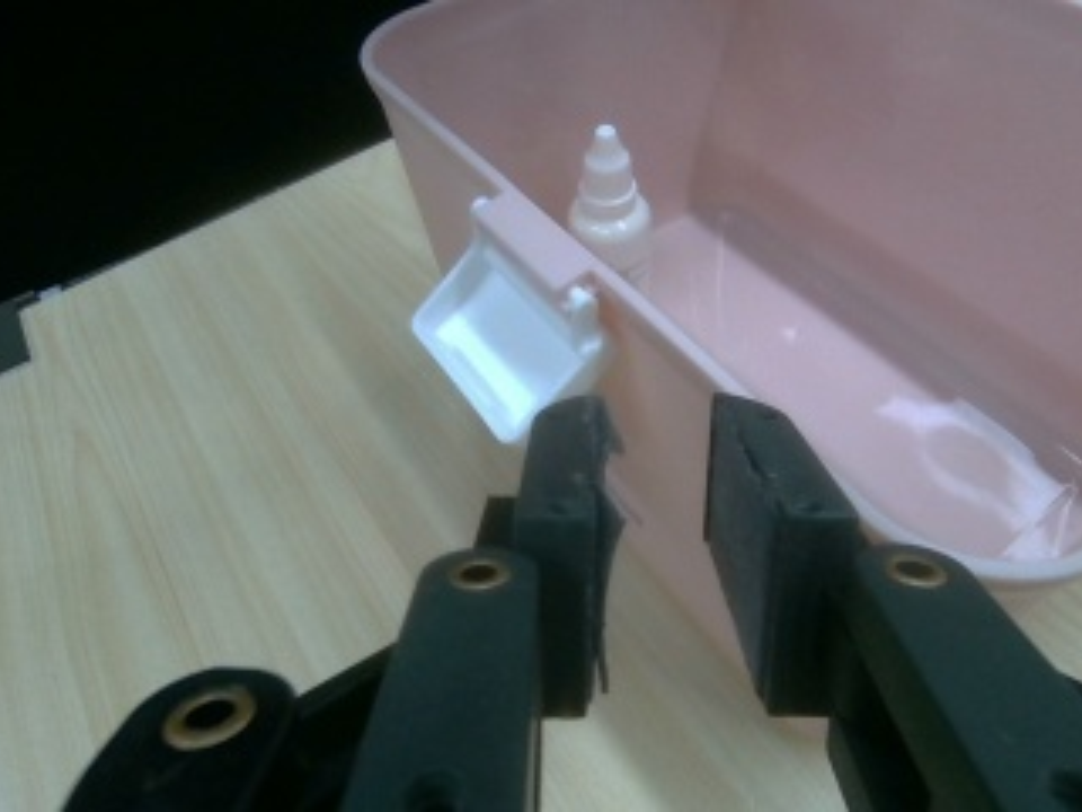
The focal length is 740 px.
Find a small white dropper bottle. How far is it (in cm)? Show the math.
Pixel: (610, 214)
Opposite edges: (573, 204), (647, 204)
Apparent size = 647 - 573 = 74 px
True size ~ 2.6 cm
Depth = focal length * true size / apparent size = 740 * 2.6 / 74 = 26.0 cm
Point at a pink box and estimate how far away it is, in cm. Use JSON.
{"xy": [975, 187], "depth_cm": 24.0}
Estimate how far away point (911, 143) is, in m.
0.252
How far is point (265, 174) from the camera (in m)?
0.513
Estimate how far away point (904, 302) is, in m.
0.288
